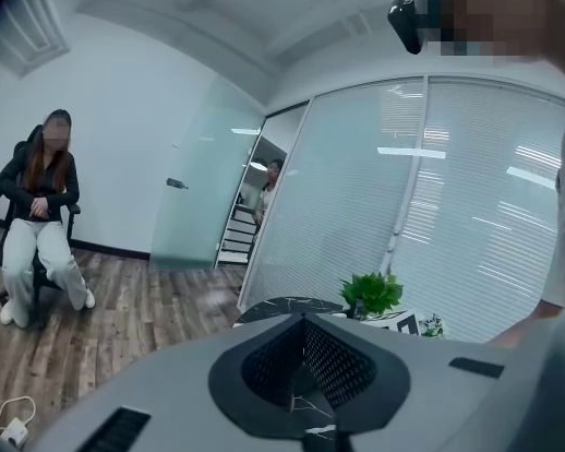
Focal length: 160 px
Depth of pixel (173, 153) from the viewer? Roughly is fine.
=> I'd estimate 165 cm.
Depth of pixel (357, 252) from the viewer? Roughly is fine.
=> I'd estimate 88 cm.
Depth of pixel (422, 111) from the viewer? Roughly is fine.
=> I'd estimate 71 cm.
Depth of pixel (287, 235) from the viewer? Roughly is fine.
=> I'd estimate 133 cm.
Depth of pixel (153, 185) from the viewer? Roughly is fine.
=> I'd estimate 159 cm.
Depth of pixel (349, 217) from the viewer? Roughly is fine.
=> I'd estimate 97 cm.
